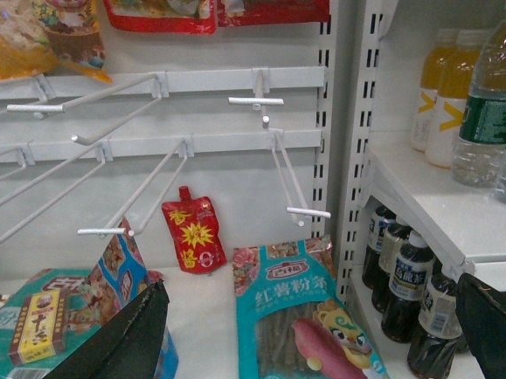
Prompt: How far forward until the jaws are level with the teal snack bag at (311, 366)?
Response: about 8.6 inches

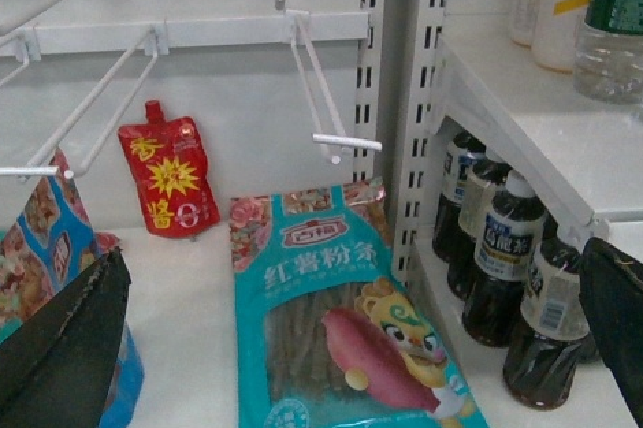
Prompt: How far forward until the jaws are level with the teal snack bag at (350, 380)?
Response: about 8.7 inches

